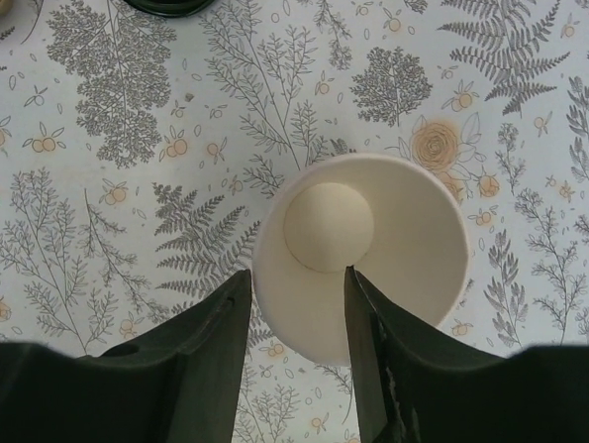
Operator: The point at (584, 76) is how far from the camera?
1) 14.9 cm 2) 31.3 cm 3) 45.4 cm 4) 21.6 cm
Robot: 2
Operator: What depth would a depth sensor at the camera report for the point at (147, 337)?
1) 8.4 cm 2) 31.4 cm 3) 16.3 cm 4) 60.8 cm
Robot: 1
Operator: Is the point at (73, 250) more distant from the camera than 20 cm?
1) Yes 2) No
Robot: 1
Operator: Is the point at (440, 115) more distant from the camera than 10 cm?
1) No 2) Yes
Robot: 2
